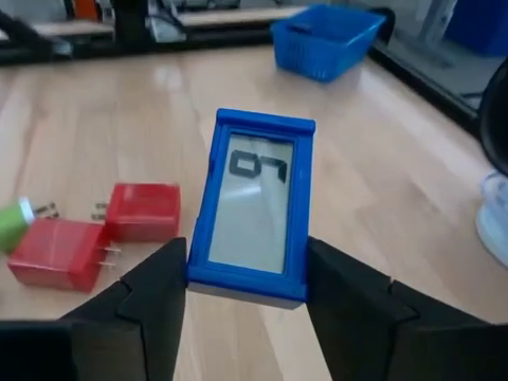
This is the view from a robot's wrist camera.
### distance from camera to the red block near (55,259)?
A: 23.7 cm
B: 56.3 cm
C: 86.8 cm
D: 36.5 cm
A: 23.7 cm

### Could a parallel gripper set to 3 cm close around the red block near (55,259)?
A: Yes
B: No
B: No

